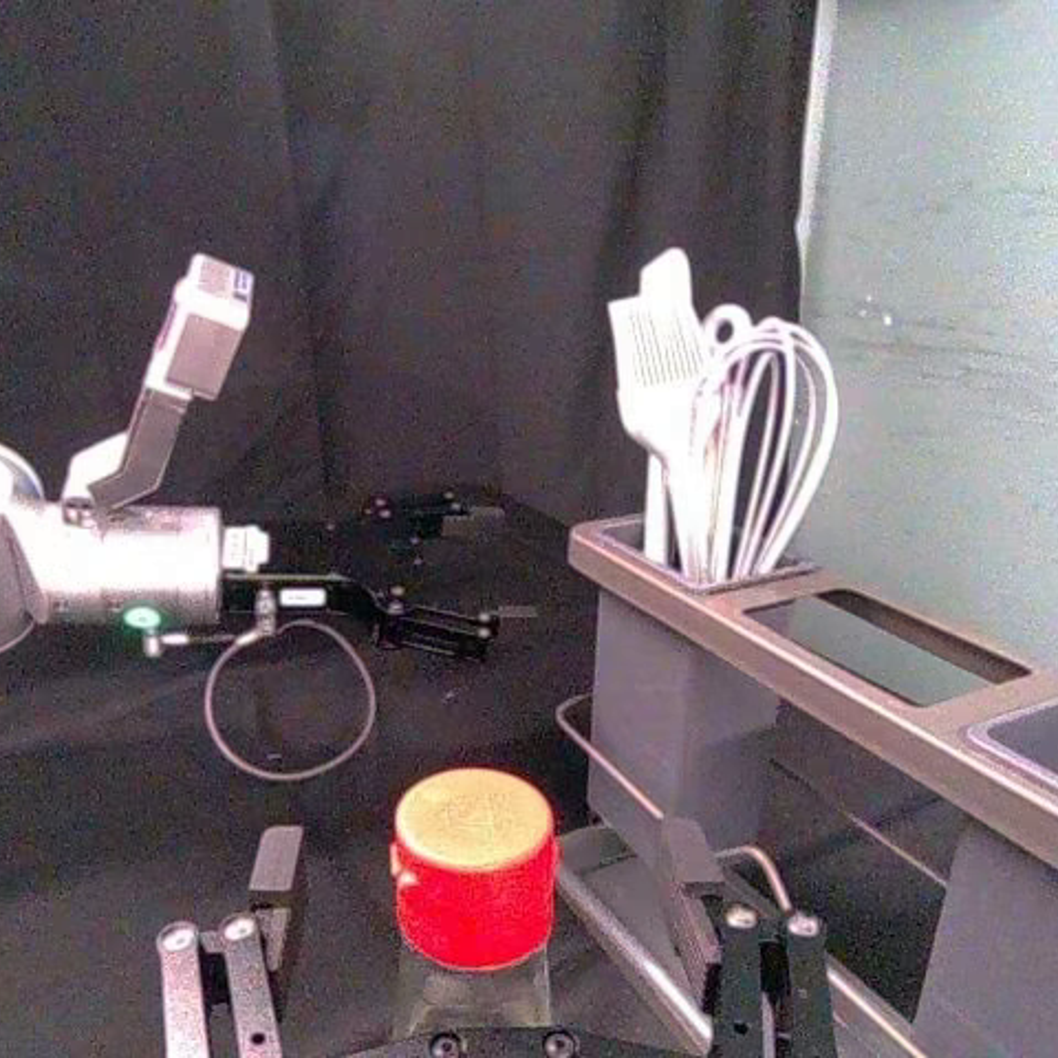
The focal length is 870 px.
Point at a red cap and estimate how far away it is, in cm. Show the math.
Position in the image: (474, 854)
Opposite edges: (474, 770), (474, 968)
Size in the image = 968 - 770 = 198 px
True size ~ 2.9 cm
Distance from the camera = focal length * true size / size in the image = 870 * 2.9 / 198 = 12.7 cm
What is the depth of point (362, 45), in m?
0.750
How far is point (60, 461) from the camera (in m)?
0.784
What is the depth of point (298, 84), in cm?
73.8
